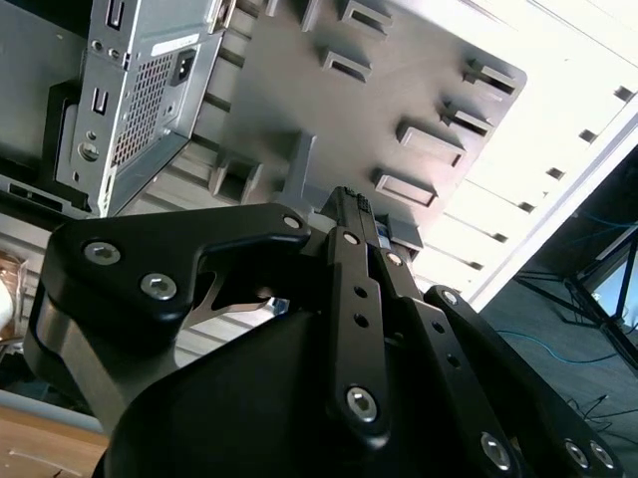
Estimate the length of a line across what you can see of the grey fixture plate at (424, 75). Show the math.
Actual size ≈ 21.6 cm
Opposite edges: (239, 78), (480, 149)
Size in the image = sqrt((480 - 239)^2 + (149 - 78)^2) = 251 px
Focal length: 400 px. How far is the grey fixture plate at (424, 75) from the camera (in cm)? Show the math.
Distance = focal length * actual size / size in the image = 400 * 21.6 / 251 = 34.4 cm
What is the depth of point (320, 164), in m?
0.360
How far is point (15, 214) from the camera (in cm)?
21.0
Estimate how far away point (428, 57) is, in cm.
31.0
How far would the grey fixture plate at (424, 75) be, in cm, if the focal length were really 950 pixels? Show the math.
Distance = focal length * actual size / size in the image = 950 * 21.6 / 251 = 81.8 cm
